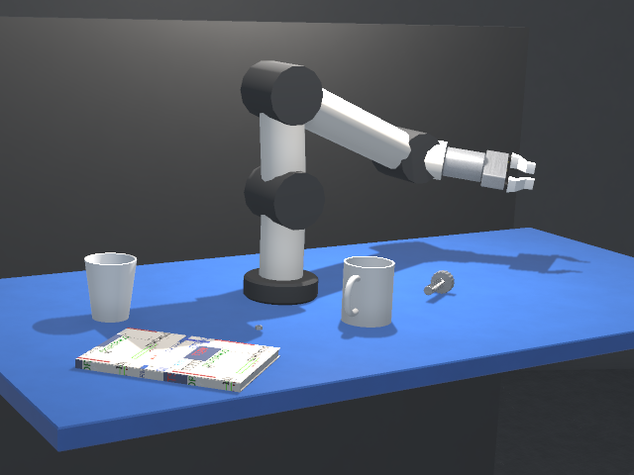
Say the depth of the cup at <110, 285>. Report lengths in feet. A rough figure will do. Just the number.
6
Between the mug at <368, 291> and the book at <179, 359>, what's the distance in feet? A rough figure will do. Just the number.
1
I'd like the distance from the camera to the spot at pixel <555, 406>. Report lengths in feet. A rough figure will do. Just the number.
14
Figure out whether the book at <179, 359> or the spot at pixel <74, 49> is nearer the camera.
book at <179, 359>
